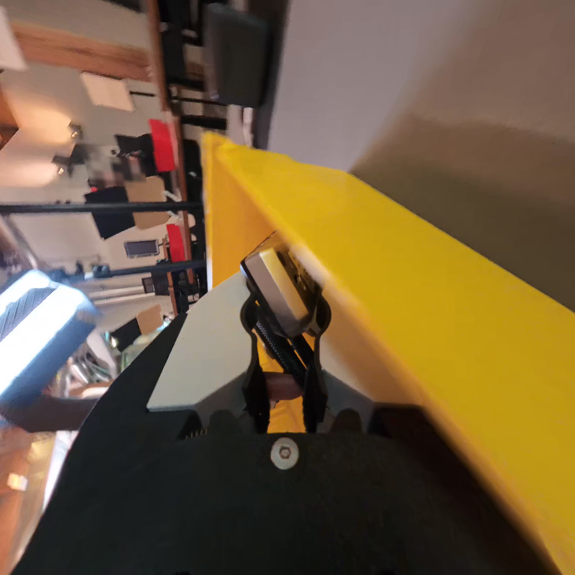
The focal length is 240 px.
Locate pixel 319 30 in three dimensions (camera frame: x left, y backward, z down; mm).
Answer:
(-25, -188, -200)

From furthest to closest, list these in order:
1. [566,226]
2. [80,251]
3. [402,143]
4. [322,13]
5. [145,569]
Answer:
1. [80,251]
2. [322,13]
3. [402,143]
4. [566,226]
5. [145,569]

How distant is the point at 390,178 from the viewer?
152 mm

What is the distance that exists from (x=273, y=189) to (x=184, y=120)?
6.030 feet

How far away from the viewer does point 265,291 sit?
0.331 ft

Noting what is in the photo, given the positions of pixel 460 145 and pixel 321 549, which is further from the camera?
pixel 460 145

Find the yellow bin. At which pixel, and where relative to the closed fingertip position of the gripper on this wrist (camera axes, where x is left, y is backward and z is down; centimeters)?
[404, 295], offset (-3.0, 8.3, 1.2)

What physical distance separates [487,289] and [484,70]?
96 millimetres

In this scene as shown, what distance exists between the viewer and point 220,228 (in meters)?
0.182

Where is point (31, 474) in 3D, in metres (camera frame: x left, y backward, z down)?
(3.349, -3.157, 2.444)

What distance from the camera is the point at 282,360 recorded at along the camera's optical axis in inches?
4.47

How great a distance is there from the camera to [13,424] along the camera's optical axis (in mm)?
547

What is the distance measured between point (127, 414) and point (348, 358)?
61 mm

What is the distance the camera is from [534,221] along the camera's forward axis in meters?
0.096

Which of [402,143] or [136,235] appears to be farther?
[136,235]

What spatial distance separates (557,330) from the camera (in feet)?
0.236

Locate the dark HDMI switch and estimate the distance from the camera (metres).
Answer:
(273, 280), 0.097 metres

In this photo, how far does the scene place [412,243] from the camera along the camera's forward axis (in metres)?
0.095

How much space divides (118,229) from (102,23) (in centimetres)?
557.3
